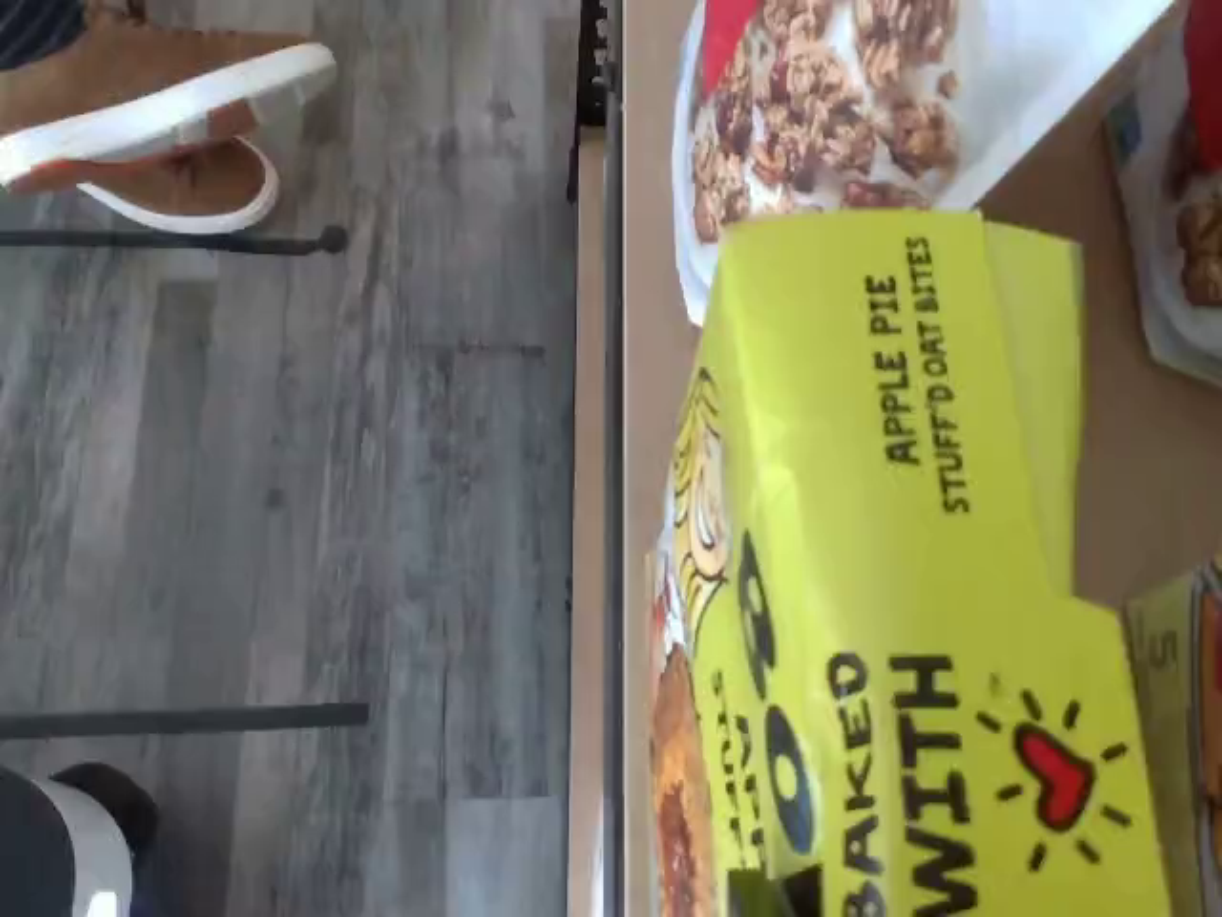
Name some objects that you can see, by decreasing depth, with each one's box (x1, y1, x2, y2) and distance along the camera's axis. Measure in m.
1. brown shoe: [78, 138, 279, 235], 1.111 m
2. brown shoe: [0, 8, 336, 191], 1.000 m
3. white granola bag: [1107, 27, 1222, 384], 0.310 m
4. white granola bag: [672, 0, 1172, 325], 0.248 m

